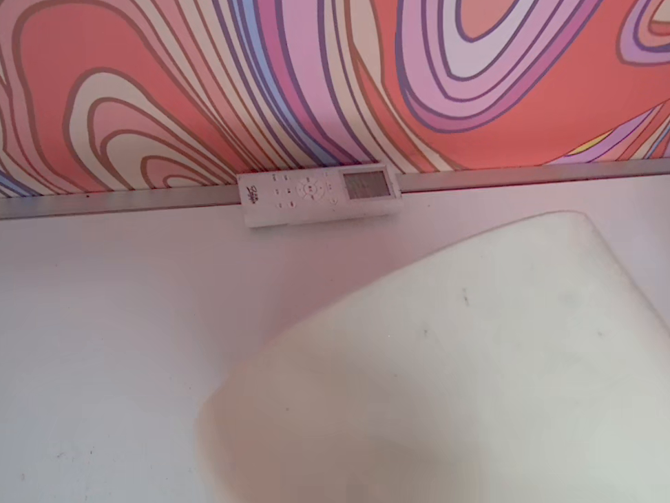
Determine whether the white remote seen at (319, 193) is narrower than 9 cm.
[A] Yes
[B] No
[A] Yes
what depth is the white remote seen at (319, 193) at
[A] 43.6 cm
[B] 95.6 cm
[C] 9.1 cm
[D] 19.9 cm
[A] 43.6 cm
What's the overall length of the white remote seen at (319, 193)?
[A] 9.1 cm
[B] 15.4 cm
[B] 15.4 cm
